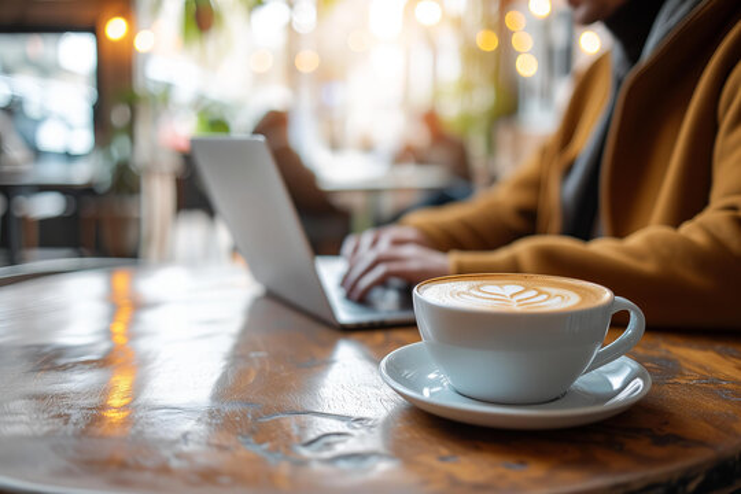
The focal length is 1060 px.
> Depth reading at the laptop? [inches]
around 35.5 in
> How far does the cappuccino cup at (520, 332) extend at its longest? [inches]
around 5.2 in
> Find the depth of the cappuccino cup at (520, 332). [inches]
around 24.4 in
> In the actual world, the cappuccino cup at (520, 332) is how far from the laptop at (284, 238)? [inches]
around 13.0 in
